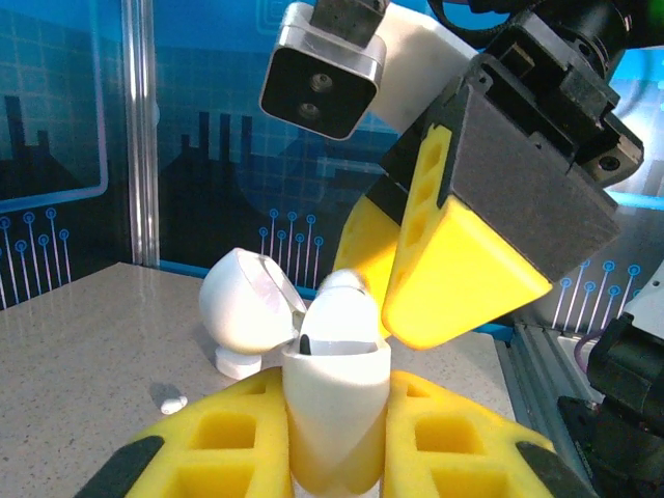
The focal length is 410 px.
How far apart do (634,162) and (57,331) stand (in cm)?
63.3

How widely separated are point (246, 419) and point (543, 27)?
5.33 inches

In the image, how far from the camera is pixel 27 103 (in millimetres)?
564

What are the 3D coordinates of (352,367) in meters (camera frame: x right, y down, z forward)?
(0.003, 0.020, 0.069)

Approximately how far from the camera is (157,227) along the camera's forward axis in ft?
2.690

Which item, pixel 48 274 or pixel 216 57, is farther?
pixel 216 57

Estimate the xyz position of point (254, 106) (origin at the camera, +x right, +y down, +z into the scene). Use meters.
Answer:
(-0.136, -0.251, 0.711)

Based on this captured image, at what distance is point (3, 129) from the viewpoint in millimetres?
540

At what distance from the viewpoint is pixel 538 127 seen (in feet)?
0.409

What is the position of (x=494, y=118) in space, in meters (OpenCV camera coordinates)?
(0.043, -0.034, 0.107)

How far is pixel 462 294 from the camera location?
0.331 feet

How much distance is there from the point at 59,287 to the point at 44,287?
0.077 ft

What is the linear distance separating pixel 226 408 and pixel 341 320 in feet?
0.084

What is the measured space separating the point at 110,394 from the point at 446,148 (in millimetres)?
458

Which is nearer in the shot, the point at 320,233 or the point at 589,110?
the point at 589,110

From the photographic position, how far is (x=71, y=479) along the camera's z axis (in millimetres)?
329

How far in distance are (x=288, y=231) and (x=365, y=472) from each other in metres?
0.697

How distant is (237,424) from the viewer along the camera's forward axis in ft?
0.227

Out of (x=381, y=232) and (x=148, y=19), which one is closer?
(x=381, y=232)

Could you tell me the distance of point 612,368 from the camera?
35.5 cm

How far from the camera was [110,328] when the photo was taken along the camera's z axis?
1.826 ft

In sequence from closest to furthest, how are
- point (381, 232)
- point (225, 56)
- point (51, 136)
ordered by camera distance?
point (381, 232), point (51, 136), point (225, 56)

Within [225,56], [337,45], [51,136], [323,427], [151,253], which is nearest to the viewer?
[323,427]
